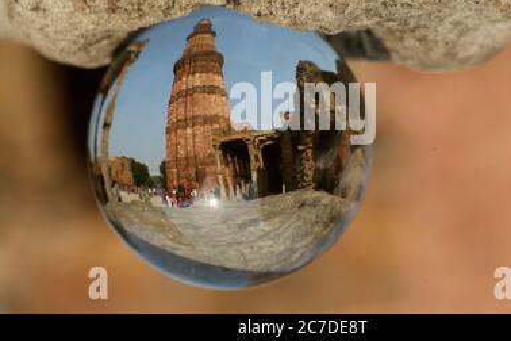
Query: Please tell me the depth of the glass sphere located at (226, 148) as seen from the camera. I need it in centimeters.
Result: Approx. 34.1 centimeters
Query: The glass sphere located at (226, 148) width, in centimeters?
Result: Approx. 8.0 centimeters
